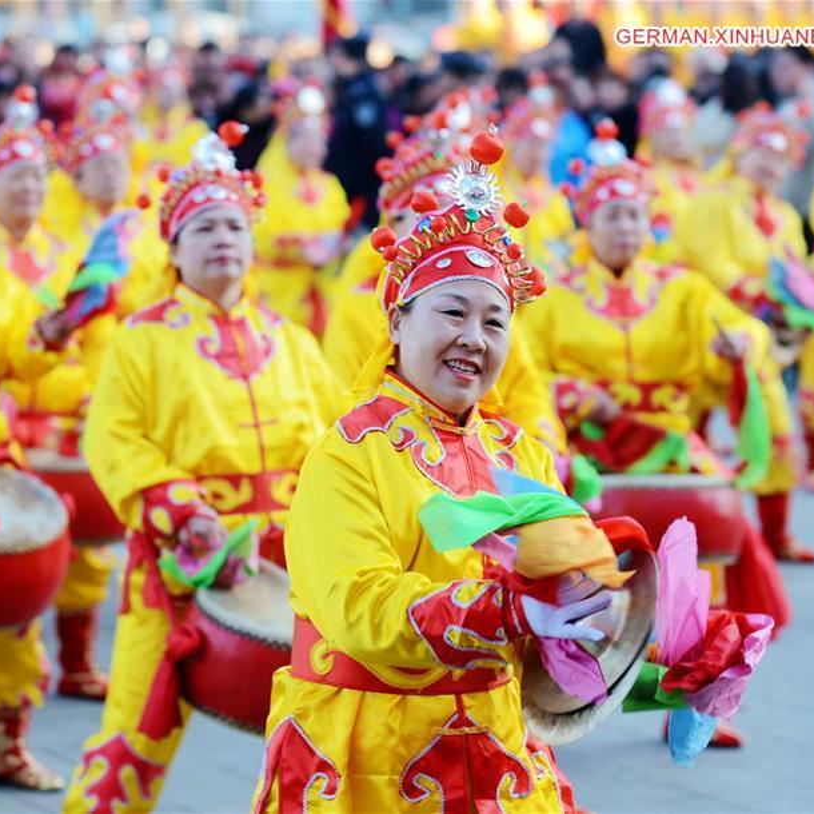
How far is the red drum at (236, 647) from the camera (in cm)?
935.2
